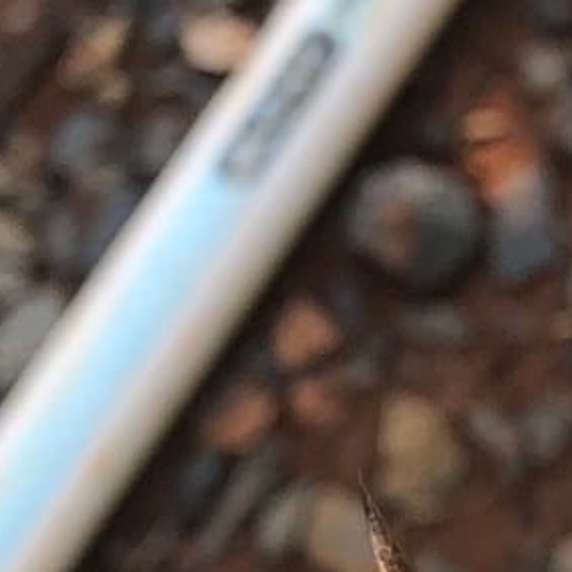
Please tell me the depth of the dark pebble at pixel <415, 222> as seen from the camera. Looks like 28.9 centimetres.
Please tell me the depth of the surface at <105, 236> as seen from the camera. Looks like 29.2 centimetres.
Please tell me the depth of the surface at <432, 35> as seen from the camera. Looks like 29.6 centimetres.
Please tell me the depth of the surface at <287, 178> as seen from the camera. Looks like 28.4 centimetres.
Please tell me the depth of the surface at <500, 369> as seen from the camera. Looks like 28.8 centimetres.
